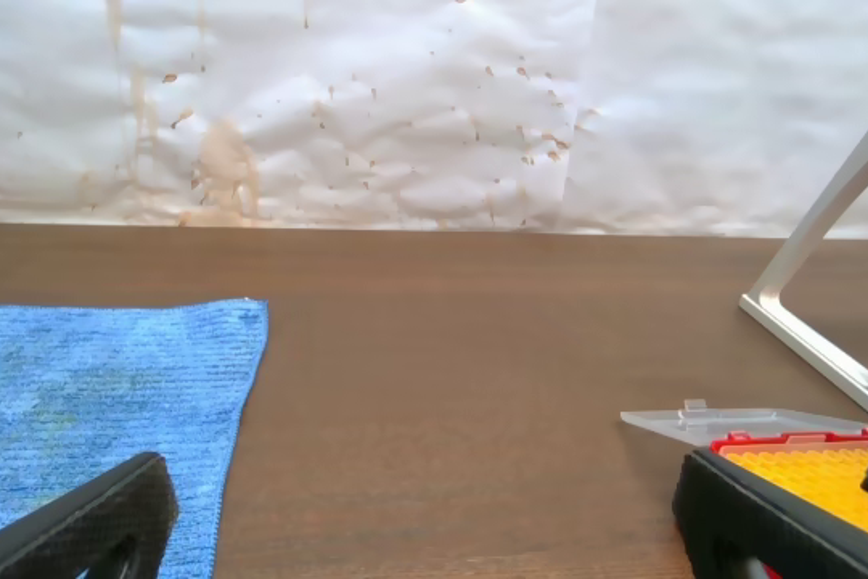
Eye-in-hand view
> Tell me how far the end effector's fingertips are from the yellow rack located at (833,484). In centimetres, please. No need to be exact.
31
